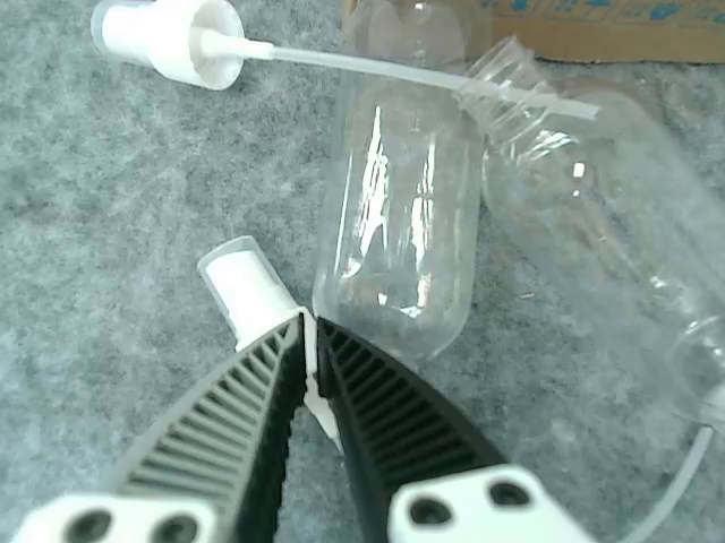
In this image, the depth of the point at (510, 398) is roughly 0.143 meters.
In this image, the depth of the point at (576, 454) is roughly 0.142 meters.
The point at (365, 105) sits 0.147 meters from the camera.
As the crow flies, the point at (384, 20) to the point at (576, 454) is 0.134 meters.
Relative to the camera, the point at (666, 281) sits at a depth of 0.149 meters.
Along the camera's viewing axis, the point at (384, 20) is 0.147 meters out.
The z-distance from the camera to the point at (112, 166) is 0.158 meters.
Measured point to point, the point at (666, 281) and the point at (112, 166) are 0.169 meters apart.
